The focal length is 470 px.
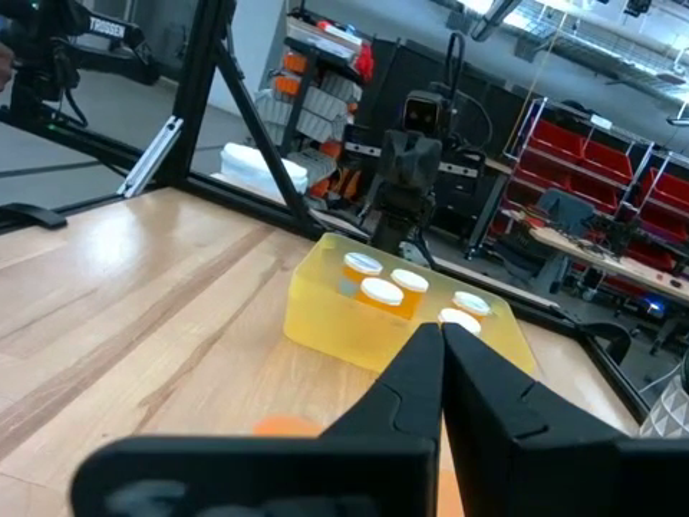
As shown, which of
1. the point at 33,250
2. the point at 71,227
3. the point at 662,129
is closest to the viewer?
the point at 33,250

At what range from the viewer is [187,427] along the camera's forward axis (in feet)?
1.059

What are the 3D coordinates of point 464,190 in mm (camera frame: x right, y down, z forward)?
(153, -87, 581)

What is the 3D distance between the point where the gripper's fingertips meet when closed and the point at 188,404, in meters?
0.283

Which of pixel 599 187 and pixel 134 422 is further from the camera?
pixel 599 187

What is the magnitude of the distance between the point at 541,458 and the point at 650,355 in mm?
4309

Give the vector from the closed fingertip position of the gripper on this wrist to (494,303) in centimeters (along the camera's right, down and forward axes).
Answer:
(16.6, 3.7, 45.7)

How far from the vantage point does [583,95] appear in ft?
14.997

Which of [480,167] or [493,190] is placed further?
[493,190]

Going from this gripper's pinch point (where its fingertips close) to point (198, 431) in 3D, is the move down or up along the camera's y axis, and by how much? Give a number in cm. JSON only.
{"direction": "down", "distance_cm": 9.8}

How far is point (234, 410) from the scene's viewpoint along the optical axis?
13.87 inches

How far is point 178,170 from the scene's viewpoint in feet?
2.507

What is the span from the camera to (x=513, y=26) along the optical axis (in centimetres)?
462.7

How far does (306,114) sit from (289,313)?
2.561m

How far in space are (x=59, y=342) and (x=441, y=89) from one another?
20.87 inches

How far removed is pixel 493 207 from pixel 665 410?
12.103 ft

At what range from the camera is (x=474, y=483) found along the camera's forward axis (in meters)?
0.074

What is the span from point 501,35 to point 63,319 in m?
5.233

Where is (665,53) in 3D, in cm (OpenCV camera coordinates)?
(306.3, -196.1, 412.2)

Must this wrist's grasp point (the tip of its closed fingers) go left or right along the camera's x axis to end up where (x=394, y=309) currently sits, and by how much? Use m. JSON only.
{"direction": "right", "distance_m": 0.030}

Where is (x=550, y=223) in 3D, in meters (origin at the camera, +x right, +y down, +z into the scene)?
(1.430, -0.244, 3.096)

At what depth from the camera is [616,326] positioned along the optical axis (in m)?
0.740

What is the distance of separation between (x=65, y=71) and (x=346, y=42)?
2222mm

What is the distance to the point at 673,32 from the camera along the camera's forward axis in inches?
158.13

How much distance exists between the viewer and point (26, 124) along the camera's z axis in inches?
30.66

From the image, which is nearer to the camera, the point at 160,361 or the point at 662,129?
the point at 160,361

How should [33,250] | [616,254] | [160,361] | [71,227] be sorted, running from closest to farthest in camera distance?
[160,361] → [33,250] → [71,227] → [616,254]
